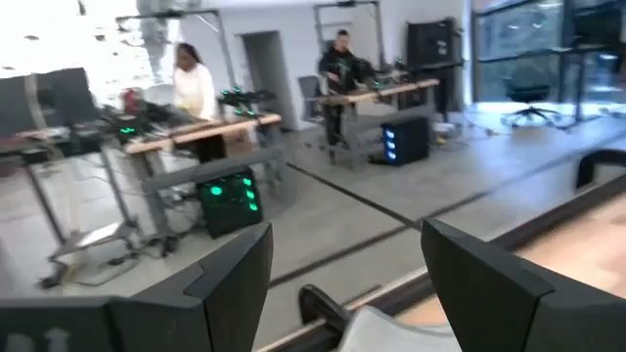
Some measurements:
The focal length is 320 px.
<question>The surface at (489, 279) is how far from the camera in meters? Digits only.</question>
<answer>0.07</answer>
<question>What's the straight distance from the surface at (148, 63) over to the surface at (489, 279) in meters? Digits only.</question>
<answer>3.80</answer>
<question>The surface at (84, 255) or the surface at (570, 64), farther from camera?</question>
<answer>surface at (570, 64)</answer>
